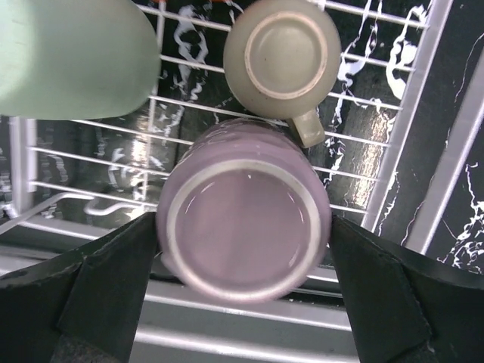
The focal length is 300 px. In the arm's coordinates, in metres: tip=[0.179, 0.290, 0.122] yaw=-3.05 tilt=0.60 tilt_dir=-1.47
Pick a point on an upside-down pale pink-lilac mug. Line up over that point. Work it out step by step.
Upside-down pale pink-lilac mug: at (243, 219)
Going straight down, the gripper lands at: (241, 223)
Gap right in the image ≈ 0.002 m
Gap up in the image ≈ 0.010 m
Image right, in the arm's axes = (cos(yaw), sin(yaw)) = (cos(-3.05), sin(-3.05)) = (-0.996, -0.091)
Image up, in the arm's axes = (-sin(yaw), cos(yaw)) = (0.091, -0.996)
Move = gap right · image right + gap up · image up = 0.002 · (-0.996, -0.091) + 0.010 · (0.091, -0.996) = (-0.001, -0.010) m
Target = tip + move = (0.179, 0.290) + (-0.001, -0.010) = (0.178, 0.280) m
Length of the move = √((-0.001)² + (-0.010)²) = 0.010 m
Lined up already (within 0.02 m)? 0.010 < 0.02, so yes
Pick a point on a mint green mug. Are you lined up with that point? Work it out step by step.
Mint green mug: at (72, 53)
Going straight down, the gripper lands at: (241, 223)
Gap right in the image ≈ -0.060 m
Gap up in the image ≈ 0.078 m
Image right, in the arm's axes = (cos(yaw), sin(yaw)) = (cos(-3.05), sin(-3.05)) = (-0.996, -0.091)
Image up, in the arm's axes = (-sin(yaw), cos(yaw)) = (0.091, -0.996)
Move = gap right · image right + gap up · image up = -0.060 · (-0.996, -0.091) + 0.078 · (0.091, -0.996) = (0.067, -0.072) m
Target = tip + move = (0.179, 0.290) + (0.067, -0.072) = (0.246, 0.218) m
Length of the move = √(0.067² + (-0.072)²) = 0.098 m
Lined up (within 0.02 m)? 0.098 ≥ 0.02, so no
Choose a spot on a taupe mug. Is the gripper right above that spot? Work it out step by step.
Taupe mug: at (283, 57)
Going straight down, the gripper lands at: (241, 223)
Gap right in the image ≈ 0.022 m
Gap up in the image ≈ 0.080 m
Image right, in the arm's axes = (cos(yaw), sin(yaw)) = (cos(-3.05), sin(-3.05)) = (-0.996, -0.091)
Image up, in the arm's axes = (-sin(yaw), cos(yaw)) = (0.091, -0.996)
Move = gap right · image right + gap up · image up = 0.022 · (-0.996, -0.091) + 0.080 · (0.091, -0.996) = (-0.015, -0.082) m
Target = tip + move = (0.179, 0.290) + (-0.015, -0.082) = (0.164, 0.208) m
Length of the move = √((-0.015)² + (-0.082)²) = 0.083 m
Lined up (within 0.02 m)? 0.083 ≥ 0.02, so no
